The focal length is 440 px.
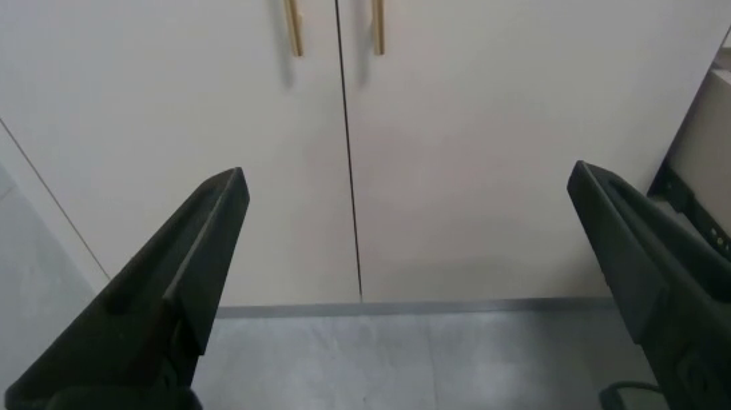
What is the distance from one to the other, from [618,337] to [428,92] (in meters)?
0.582

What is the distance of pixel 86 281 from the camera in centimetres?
63.1

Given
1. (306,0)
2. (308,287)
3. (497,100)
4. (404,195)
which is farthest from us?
(308,287)

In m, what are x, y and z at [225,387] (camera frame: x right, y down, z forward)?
(-0.228, 0.298, 0.715)

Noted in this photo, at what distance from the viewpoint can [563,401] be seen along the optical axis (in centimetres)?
67.4

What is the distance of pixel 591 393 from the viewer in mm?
681

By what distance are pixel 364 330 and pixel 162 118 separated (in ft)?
1.570

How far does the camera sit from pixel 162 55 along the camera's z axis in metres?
0.422

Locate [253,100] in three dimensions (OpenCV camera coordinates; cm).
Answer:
(-11.6, -10.8, 45.3)

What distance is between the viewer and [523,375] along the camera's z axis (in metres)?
0.701

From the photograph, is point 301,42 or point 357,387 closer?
point 301,42

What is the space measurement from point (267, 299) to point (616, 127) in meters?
0.528

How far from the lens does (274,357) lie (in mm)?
741

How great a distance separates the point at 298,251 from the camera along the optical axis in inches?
23.73

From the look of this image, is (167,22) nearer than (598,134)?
Yes

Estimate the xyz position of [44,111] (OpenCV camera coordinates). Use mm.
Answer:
(-337, -99, 462)

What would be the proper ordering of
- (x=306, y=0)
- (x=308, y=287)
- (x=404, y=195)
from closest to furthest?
(x=306, y=0) < (x=404, y=195) < (x=308, y=287)

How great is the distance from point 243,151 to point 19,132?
240 mm

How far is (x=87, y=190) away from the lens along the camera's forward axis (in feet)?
1.741

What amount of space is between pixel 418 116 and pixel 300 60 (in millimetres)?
136

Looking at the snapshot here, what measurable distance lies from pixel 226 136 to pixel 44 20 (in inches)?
7.40

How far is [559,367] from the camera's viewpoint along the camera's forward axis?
707mm
